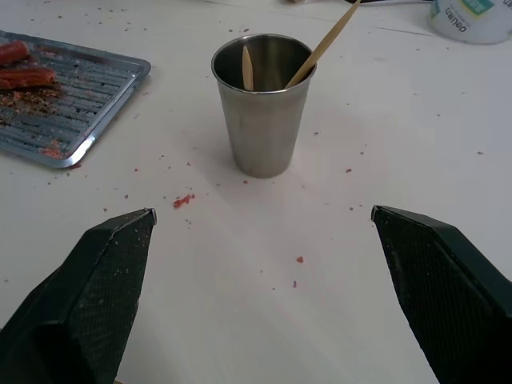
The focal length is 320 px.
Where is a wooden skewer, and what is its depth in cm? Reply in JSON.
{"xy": [333, 34], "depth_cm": 19.6}
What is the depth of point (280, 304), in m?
0.20
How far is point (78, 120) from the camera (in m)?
0.30
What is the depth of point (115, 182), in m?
0.27
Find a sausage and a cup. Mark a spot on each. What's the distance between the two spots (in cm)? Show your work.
Sausage: pixel (14, 51), depth ≈ 34.4 cm
Cup: pixel (264, 115), depth ≈ 20.9 cm
Offset across the image ≈ 28.7 cm
Depth offset = 34.4 - 20.9 = 13.5 cm
Distance = sqrt(offset across the image^2 + depth offset^2) = sqrt(28.7^2 + 13.5^2) = 31.7 cm
